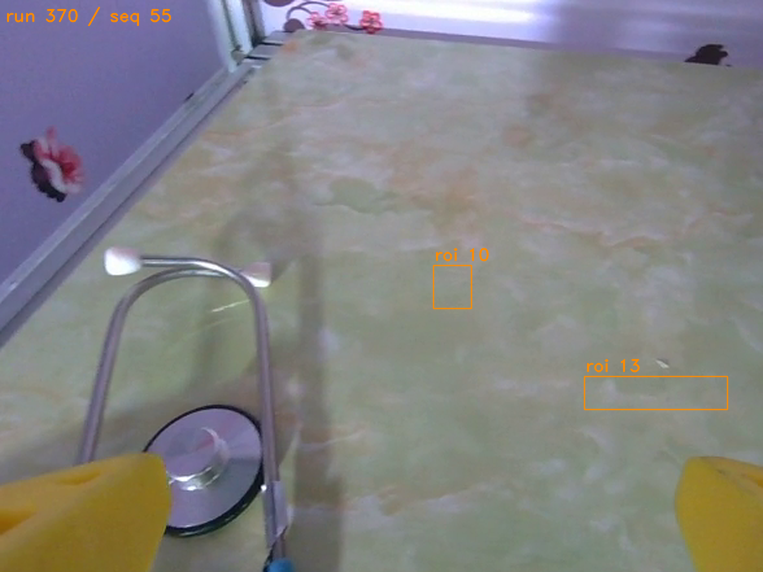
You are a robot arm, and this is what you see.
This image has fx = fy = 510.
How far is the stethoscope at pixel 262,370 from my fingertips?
0.120 m.
